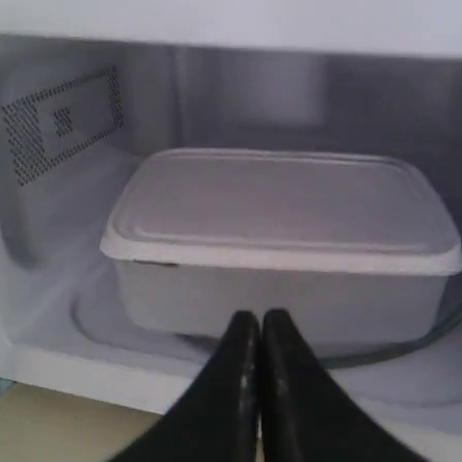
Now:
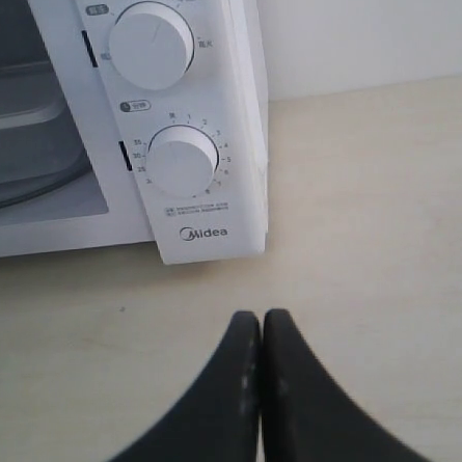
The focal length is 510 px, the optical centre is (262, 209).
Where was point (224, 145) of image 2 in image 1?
out of view
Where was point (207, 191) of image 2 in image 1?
out of view
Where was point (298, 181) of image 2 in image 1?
out of view
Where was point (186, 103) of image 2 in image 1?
out of view
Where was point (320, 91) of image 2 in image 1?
out of view
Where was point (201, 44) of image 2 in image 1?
out of view
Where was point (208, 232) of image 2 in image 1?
out of view
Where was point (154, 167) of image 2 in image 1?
out of view
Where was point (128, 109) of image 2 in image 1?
out of view
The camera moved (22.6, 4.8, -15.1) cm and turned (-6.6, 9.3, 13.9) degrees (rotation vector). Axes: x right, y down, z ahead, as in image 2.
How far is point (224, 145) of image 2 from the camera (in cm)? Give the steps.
Same point in image 1: out of view, so can't triangulate
Depth by eye ≈ 33.6 cm
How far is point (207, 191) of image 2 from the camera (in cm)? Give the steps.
Same point in image 1: out of view, so can't triangulate
Depth by eye ≈ 35.5 cm
